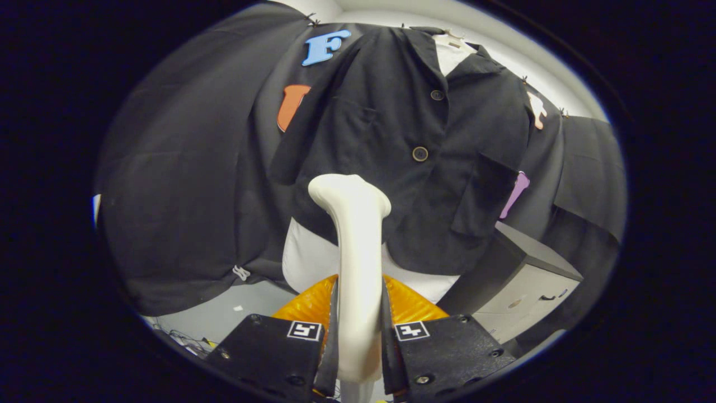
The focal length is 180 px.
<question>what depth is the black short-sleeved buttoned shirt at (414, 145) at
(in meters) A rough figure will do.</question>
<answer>I'd say 0.26m.</answer>
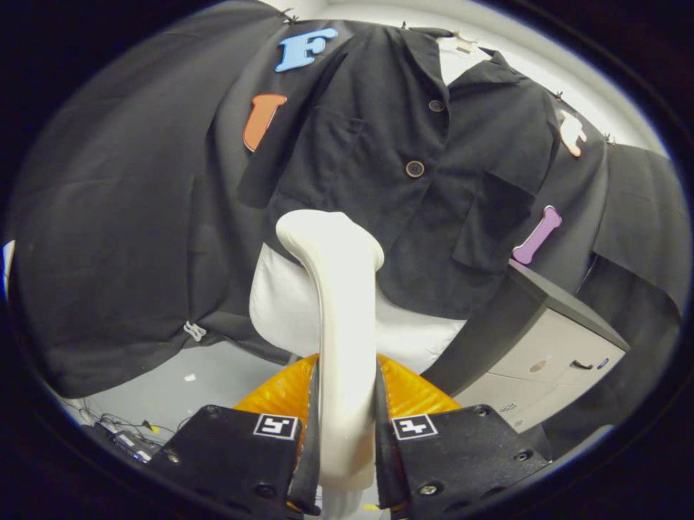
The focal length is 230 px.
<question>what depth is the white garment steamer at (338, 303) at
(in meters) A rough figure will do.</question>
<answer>I'd say 0.13m.</answer>
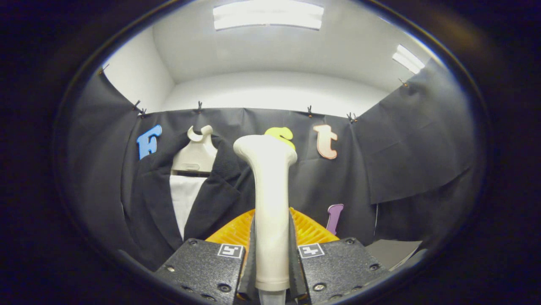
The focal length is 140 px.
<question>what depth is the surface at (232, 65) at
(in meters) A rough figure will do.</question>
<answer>I'd say 1.41m.</answer>
